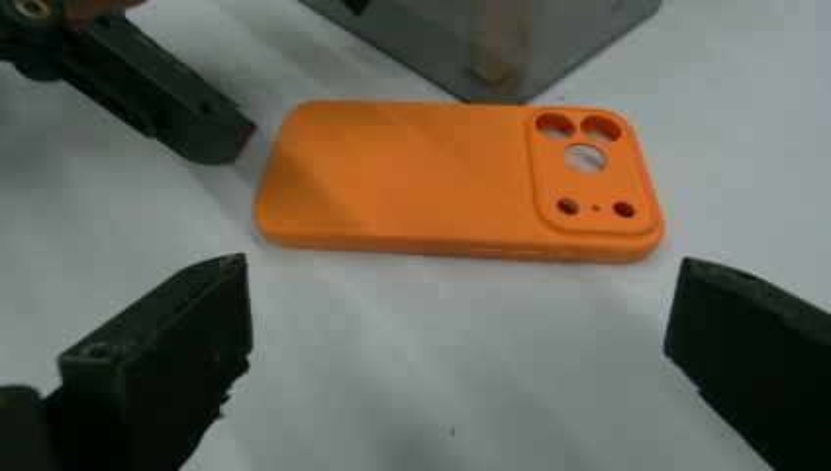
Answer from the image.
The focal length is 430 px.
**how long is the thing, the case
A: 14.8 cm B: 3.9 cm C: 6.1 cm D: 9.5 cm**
A

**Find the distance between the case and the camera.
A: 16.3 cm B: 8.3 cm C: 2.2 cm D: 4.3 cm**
A

